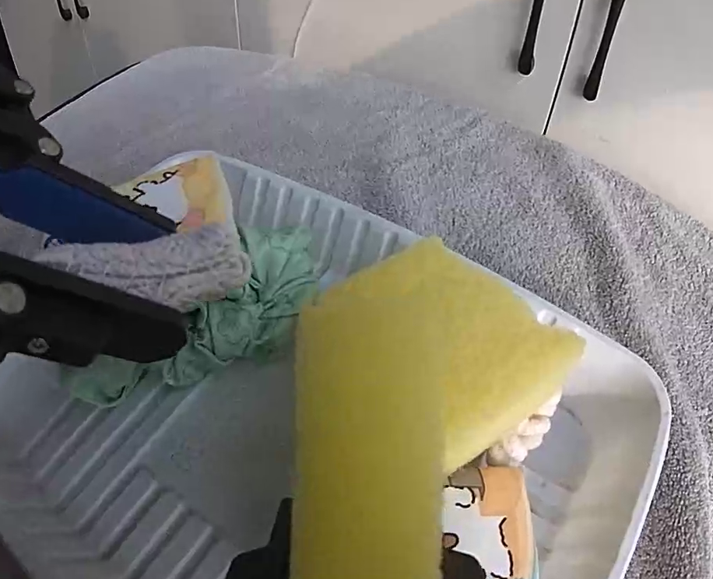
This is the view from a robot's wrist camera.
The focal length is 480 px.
The point at (540, 194) is at a depth of 28.8 cm.
Taking depth into account, the point at (196, 243) and the point at (540, 194) are 23.8 cm apart.
The point at (712, 391) is at a depth of 19.5 cm.
In this image, the depth of the point at (253, 11) is roughly 50.0 cm.
